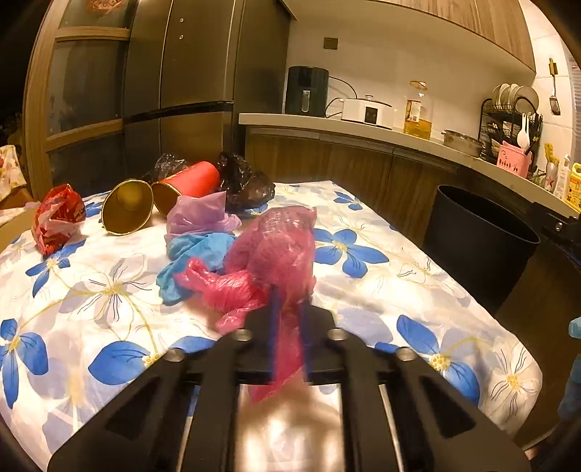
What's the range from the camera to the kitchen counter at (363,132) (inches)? 29.2
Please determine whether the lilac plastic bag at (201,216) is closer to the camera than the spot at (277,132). yes
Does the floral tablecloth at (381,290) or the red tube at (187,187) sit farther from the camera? red tube
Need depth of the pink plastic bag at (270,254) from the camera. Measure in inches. 4.8
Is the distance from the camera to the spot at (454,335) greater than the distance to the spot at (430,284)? no
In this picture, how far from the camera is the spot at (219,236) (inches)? 7.3
